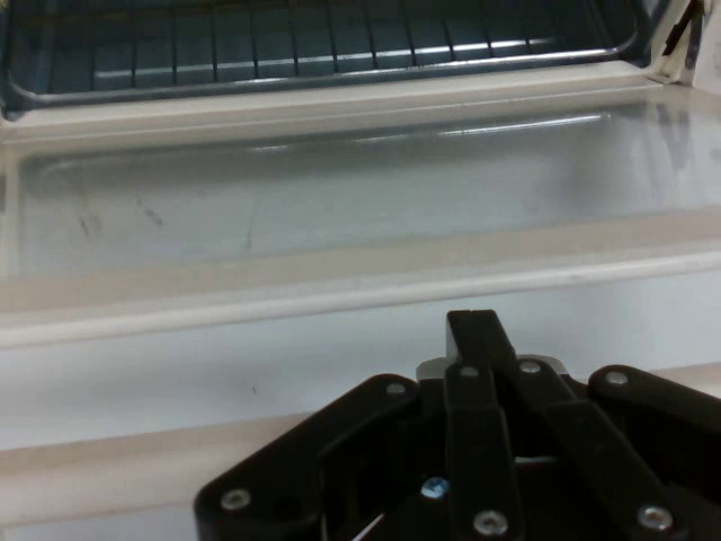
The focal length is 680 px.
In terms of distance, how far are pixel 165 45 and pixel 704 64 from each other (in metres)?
0.34

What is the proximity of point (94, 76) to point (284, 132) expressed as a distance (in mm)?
129

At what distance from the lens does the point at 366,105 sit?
0.42 metres

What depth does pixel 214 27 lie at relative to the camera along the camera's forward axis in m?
0.46

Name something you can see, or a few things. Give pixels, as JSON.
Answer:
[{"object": "wire rack", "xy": [282, 46]}]

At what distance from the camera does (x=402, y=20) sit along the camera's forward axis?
1.514 feet

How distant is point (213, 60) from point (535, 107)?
211 millimetres

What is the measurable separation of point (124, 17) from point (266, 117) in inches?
5.18

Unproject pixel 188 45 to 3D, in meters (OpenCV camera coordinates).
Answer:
(-0.114, -0.149, 0.455)

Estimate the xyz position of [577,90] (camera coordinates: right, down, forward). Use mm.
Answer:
(136, -113, 431)

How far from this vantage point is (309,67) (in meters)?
0.45

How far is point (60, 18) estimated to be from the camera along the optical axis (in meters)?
0.45

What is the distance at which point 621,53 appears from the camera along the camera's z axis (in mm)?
428

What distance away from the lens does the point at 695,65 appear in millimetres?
411

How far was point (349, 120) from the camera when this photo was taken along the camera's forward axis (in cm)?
42.4
